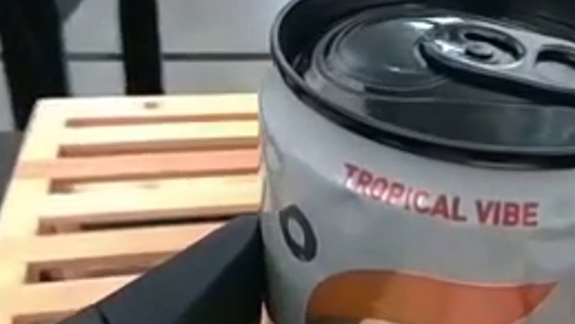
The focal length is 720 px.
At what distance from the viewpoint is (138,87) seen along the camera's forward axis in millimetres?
1480

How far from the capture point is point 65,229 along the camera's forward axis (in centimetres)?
31.6

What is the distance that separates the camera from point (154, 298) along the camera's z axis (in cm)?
8.0

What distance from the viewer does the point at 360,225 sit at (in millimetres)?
84

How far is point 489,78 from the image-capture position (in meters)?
0.089

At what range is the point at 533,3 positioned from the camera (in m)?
0.111

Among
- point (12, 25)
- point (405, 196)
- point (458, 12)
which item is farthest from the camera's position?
point (12, 25)

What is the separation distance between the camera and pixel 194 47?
2617mm

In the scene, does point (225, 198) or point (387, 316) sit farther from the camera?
point (225, 198)

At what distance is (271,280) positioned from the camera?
0.100m

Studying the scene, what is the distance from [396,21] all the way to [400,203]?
3.6 cm

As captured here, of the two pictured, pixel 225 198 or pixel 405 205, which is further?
pixel 225 198

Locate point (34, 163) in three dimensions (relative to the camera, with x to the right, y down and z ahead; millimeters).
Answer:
(-113, 0, 348)

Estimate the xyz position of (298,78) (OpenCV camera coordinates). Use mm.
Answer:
(2, -10, 88)

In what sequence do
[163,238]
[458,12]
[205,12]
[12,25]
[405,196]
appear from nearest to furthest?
[405,196] < [458,12] < [163,238] < [12,25] < [205,12]

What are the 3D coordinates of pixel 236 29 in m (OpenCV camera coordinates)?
(-0.183, -0.501, 2.753)

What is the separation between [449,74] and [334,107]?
0.75 inches

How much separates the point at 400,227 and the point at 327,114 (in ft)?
0.050

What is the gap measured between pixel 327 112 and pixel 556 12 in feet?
0.161

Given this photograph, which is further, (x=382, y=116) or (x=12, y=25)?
(x=12, y=25)

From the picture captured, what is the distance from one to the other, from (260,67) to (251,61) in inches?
2.43

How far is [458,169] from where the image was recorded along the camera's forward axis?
0.077 metres

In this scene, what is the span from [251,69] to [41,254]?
220.9 centimetres
